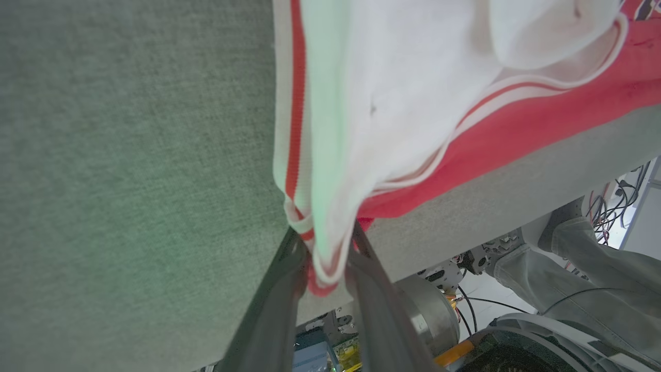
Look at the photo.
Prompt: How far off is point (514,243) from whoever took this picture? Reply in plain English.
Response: It's 0.68 metres away.

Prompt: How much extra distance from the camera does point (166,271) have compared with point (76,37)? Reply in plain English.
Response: Around 0.04 metres deeper.

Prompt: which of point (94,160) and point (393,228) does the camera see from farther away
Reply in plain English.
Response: Point (393,228), by depth.

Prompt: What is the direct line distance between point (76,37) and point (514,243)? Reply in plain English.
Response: About 0.87 metres.

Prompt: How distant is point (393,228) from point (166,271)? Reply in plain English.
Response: ~0.12 metres

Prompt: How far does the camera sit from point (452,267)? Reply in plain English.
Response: Around 0.51 metres.

